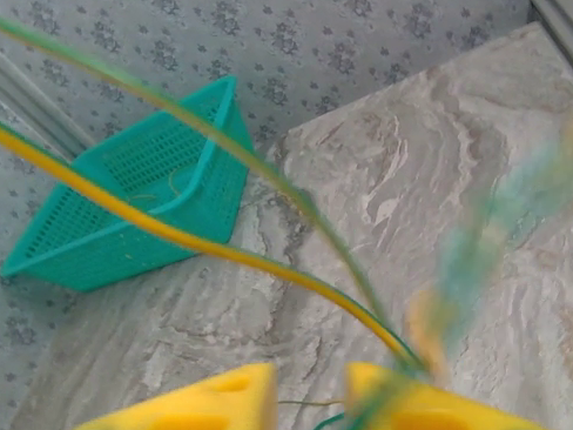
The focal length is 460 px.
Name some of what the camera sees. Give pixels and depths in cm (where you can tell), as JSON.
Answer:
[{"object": "cables", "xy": [215, 248]}, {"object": "wall", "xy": [121, 74], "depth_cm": 72.0}]

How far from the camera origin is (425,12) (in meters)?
0.605

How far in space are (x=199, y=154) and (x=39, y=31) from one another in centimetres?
28.9

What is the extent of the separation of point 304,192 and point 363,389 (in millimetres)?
480

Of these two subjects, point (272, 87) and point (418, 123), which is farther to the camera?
point (272, 87)

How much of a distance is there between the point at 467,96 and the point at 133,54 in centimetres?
48.4

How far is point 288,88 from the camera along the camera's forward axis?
0.708 meters

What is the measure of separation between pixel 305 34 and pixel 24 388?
0.616 meters

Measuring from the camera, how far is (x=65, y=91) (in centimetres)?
75.1

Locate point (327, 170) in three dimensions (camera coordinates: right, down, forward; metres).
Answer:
(0.049, -0.053, 0.557)

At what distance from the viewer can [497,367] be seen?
0.301 metres

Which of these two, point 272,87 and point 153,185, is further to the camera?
point 153,185

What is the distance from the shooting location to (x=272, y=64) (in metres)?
0.682

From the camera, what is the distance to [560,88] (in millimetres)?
437

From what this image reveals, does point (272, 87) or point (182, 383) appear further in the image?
point (272, 87)

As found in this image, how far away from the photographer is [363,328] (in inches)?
15.02

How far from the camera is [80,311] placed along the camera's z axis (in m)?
0.657

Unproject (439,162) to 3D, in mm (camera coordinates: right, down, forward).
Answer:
(155, -53, 460)
